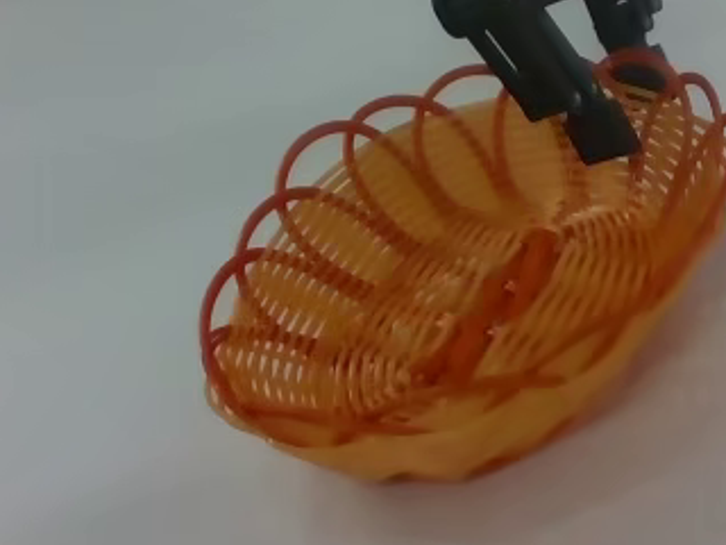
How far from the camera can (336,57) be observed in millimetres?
630

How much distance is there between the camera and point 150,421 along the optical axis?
428 millimetres

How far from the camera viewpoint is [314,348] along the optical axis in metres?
0.43

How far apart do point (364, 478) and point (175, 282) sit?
142mm

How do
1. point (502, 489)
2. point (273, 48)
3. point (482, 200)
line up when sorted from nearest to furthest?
point (502, 489)
point (482, 200)
point (273, 48)

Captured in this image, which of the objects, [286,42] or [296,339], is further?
[286,42]

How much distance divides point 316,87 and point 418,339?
0.22m

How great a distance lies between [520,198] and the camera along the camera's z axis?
471 mm

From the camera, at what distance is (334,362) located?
0.42 metres

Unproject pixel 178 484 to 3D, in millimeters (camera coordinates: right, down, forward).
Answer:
(-53, 61, 399)

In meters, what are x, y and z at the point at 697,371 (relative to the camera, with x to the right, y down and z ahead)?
(0.096, 0.028, 0.394)

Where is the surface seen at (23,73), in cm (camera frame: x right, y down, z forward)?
(-17.1, -10.0, 69.5)

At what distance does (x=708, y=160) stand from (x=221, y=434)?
169 mm

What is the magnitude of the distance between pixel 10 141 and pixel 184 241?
0.15 meters

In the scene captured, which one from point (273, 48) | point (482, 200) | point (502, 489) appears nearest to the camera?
point (502, 489)

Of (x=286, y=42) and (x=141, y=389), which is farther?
(x=286, y=42)

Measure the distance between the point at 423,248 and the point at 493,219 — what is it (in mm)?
27

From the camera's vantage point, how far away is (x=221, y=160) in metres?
0.57

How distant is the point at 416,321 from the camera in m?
0.43

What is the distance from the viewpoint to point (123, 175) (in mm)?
575

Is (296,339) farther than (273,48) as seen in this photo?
No

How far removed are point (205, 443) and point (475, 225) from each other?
0.12m

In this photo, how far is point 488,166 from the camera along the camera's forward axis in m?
0.48
